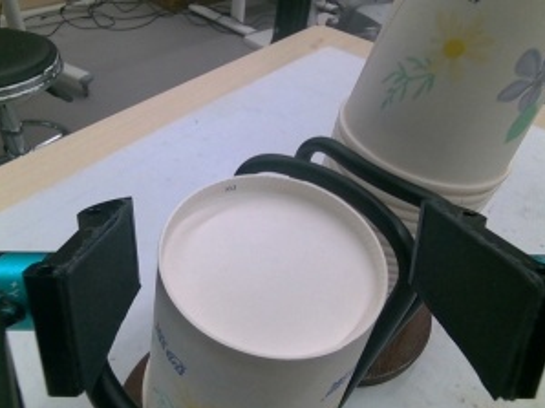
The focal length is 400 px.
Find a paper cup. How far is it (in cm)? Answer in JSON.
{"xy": [463, 66], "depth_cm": 11.9}
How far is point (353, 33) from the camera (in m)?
1.79
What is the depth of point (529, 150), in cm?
39.3
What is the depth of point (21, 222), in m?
0.27
